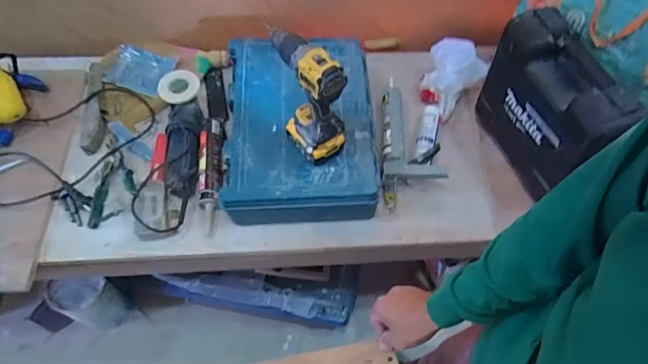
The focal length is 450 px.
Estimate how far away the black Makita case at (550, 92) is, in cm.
97.1
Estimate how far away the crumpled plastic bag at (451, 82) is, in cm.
115.1
